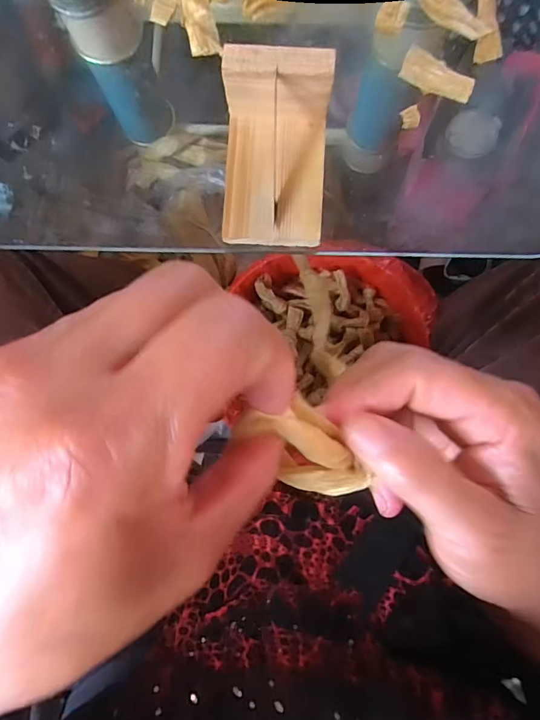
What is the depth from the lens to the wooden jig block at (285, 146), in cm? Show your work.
Opposite edges: (279, 46), (269, 246)
Actual size across the line of sight ≈ 14.1 cm
Size in pixels = √((279 − 269)² + (246 − 46)²) = 200 px
Focal length ≈ 470 px
Distance from the camera = focal length × actual size / size in pixels = 470 × 14.1 / 200 = 33.1 cm
